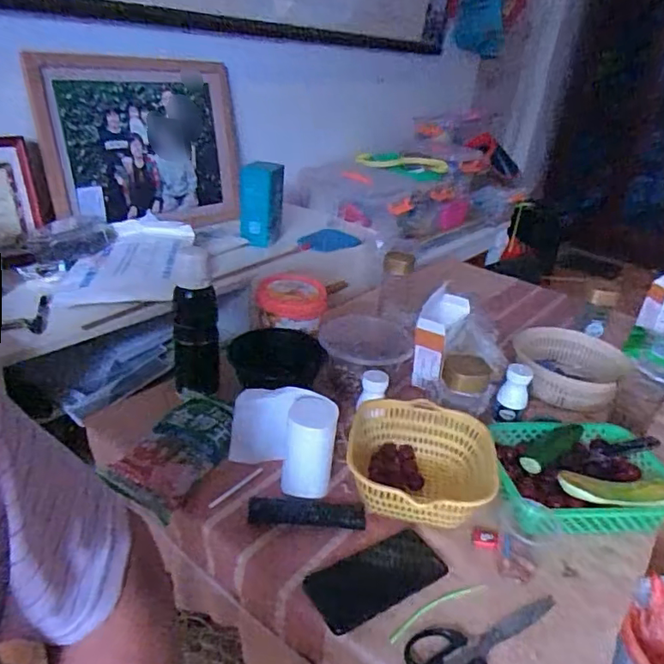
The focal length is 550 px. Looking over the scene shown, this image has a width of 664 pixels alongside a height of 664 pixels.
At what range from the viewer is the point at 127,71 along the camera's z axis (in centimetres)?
114.9

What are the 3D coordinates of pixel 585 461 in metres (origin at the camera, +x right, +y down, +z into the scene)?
(0.367, 0.187, 0.791)

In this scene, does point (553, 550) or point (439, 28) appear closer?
point (553, 550)

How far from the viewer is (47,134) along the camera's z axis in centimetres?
107.6

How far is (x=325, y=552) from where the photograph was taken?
0.648 m

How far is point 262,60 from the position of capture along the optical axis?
140.0 centimetres

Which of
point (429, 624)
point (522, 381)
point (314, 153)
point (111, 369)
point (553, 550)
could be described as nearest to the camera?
point (429, 624)

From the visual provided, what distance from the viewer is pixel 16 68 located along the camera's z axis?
1.021m

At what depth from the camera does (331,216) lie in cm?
152.0

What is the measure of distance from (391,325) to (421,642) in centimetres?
55.5

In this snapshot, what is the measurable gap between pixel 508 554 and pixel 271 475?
32.0 cm

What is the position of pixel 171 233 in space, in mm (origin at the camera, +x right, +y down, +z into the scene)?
(-319, -195, 1082)

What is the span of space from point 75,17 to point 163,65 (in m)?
0.211

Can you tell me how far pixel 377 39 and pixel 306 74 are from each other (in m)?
0.370

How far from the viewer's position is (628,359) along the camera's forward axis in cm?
103.3

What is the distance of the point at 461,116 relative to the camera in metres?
2.189

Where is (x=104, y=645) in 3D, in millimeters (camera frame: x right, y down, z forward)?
(-140, 193, 335)

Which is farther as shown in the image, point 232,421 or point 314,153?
point 314,153

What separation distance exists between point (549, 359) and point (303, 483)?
62.3cm

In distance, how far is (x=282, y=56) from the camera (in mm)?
1433

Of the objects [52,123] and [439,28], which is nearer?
[52,123]

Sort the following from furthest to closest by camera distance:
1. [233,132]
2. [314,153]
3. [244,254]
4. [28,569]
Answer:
[314,153], [233,132], [244,254], [28,569]

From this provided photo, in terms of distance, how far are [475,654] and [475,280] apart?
115.5 centimetres
